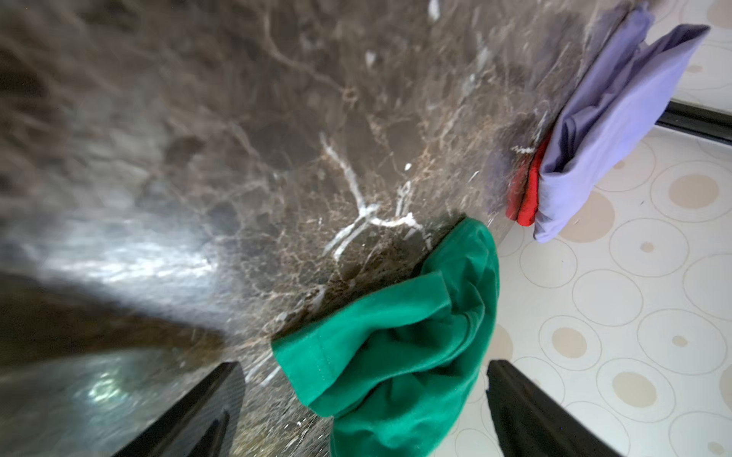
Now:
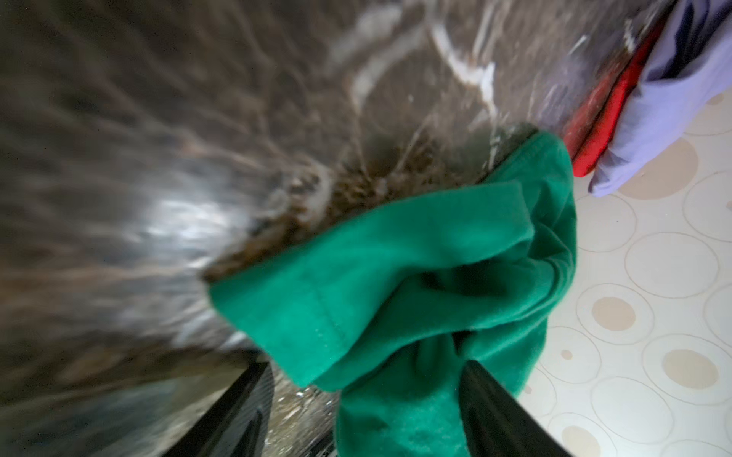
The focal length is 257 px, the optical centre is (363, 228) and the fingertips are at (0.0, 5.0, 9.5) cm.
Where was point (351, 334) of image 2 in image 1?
[338, 369]
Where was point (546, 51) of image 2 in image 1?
[447, 190]
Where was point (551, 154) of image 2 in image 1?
[471, 236]
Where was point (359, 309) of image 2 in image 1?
[343, 352]
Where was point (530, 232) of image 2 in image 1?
[447, 301]
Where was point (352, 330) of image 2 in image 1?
[338, 366]
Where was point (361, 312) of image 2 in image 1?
[344, 354]
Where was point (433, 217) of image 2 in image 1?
[385, 302]
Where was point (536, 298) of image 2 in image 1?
[456, 343]
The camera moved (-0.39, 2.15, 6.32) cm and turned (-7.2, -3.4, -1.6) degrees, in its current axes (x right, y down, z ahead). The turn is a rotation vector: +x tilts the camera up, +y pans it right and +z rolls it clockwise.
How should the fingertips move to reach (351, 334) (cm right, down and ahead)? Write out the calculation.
Same point in image 1: (338, 369)
Lens distortion: small
Without the rotation = (338, 369) rotated by (7.2, 3.4, 1.6) degrees = (351, 329)
Disparity in y = 329 - 334 = -5 px, too small to triangulate
Estimated depth ~ 8.4 cm
Right of the camera ~ -0.4 cm
Down from the camera ~ 3.3 cm
From the fingertips = (right, down, depth) - fingertips = (-0.4, 3.3, 8.4) - (0.0, 5.0, 9.5) = (-0.4, -1.7, -1.1) cm
Between the fingers? no
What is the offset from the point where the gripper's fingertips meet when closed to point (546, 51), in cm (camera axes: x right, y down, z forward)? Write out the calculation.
Same point in image 1: (447, 190)
Lens distortion: small
Without the rotation = (447, 190) rotated by (7.2, 3.4, 1.6) degrees = (468, 158)
Disparity in y = 158 - 51 = 107 px
Pixels from centre = 158 - 228 = -70 px
Depth = (focal length * move down - pixels from centre * move ahead) / disparity = (257 * 2.15 - (-70) * 6.32) / 107 = (552.55 - (-442.4)) / 107 = 994.95 / 107 = 9.3 cm
Right of the camera ~ 6.6 cm
Down from the camera ~ -6.1 cm
From the fingertips = (right, down, depth) - fingertips = (6.6, -6.1, 9.3) - (0.0, 5.0, 9.5) = (6.6, -11.1, -0.2) cm
Between the fingers? no
